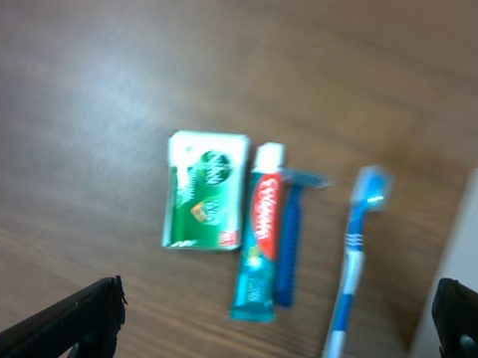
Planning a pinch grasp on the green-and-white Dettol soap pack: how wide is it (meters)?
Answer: 0.055 meters
